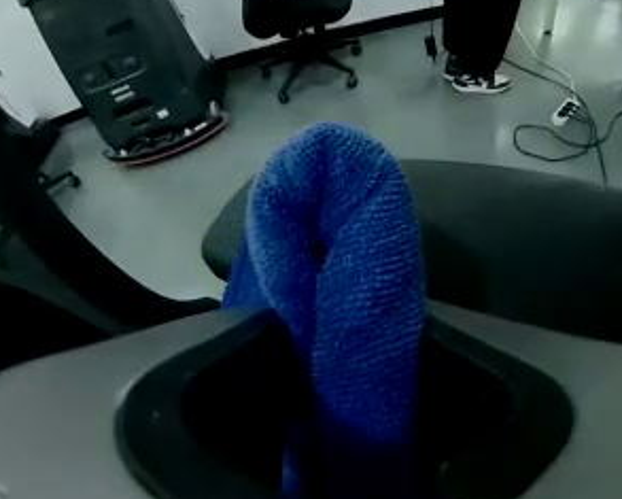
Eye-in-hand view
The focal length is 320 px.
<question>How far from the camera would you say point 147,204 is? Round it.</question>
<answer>The camera sees point 147,204 at a depth of 144 centimetres.</answer>
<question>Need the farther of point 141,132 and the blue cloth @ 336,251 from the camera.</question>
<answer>Comparing the blue cloth @ 336,251 and point 141,132, the more distant object is point 141,132.</answer>
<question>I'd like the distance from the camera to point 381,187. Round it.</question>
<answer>Point 381,187 is at a depth of 8 centimetres.</answer>
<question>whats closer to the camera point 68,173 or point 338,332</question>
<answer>Of point 68,173 and point 338,332, the lower depth value goes to point 338,332.</answer>
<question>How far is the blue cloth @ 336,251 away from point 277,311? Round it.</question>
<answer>The 3D distance between the blue cloth @ 336,251 and point 277,311 comes to 2 centimetres.</answer>
